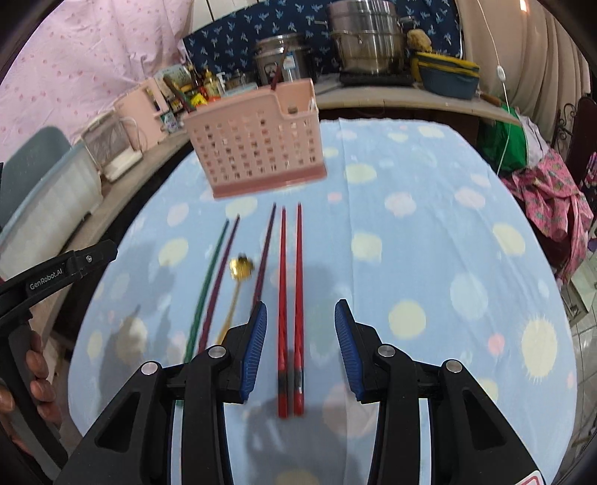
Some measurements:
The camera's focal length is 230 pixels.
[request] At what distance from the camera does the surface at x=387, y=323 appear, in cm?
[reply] 17.9 centimetres, roughly.
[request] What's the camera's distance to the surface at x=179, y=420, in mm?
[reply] It's about 148 millimetres away.
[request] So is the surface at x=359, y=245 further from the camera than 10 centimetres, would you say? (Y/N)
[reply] Y
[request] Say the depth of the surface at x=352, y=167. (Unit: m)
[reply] It's about 0.338 metres away.
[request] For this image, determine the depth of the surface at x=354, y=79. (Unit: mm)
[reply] The camera is 635 millimetres from the surface at x=354, y=79.
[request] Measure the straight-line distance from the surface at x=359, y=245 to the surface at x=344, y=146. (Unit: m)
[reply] They're about 0.240 metres apart.
